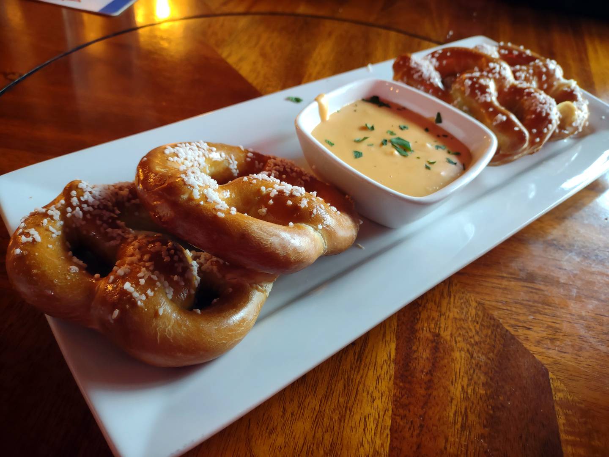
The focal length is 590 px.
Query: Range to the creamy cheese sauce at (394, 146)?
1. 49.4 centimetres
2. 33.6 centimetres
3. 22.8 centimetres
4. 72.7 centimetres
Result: 2
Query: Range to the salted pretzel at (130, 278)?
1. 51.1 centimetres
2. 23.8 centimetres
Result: 2
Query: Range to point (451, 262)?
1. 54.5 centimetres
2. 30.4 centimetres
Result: 2
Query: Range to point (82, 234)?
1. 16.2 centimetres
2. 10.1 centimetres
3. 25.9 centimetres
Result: 3
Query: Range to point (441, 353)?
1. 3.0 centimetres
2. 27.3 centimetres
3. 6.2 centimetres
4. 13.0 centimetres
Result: 2
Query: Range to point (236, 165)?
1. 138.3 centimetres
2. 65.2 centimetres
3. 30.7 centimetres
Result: 3
